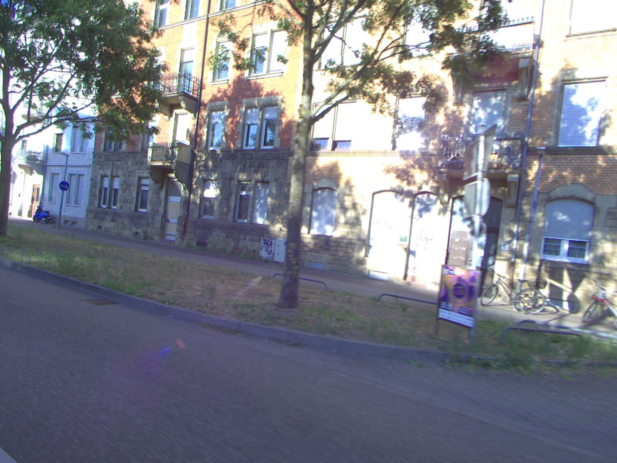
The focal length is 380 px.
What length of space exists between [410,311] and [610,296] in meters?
7.29

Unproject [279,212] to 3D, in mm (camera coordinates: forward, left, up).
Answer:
(17503, 1344, 840)

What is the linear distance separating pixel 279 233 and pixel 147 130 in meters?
7.16

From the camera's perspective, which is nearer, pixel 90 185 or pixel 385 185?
pixel 385 185

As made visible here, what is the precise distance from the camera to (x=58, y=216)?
2676 cm

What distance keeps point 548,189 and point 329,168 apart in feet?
26.2

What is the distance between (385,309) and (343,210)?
7.68m

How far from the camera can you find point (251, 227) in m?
18.2

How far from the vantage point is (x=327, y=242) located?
52.9ft

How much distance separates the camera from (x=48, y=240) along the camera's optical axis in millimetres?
15109

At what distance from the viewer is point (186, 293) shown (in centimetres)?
766

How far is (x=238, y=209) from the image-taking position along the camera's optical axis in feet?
63.0

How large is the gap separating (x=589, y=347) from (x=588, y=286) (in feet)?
20.4

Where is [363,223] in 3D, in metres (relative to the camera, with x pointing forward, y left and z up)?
(15.50, -2.23, 0.28)

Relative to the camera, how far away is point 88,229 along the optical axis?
24.6m

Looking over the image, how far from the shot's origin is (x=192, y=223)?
791 inches

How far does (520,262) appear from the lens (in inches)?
498

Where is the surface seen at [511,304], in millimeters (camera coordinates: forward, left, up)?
(11118, -5890, -2038)

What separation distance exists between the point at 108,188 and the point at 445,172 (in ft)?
67.7

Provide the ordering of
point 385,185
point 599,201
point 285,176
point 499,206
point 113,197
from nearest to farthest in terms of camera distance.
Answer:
point 599,201 < point 499,206 < point 385,185 < point 285,176 < point 113,197

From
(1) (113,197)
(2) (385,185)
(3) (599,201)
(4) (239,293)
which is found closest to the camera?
(4) (239,293)

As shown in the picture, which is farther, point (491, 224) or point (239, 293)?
point (491, 224)
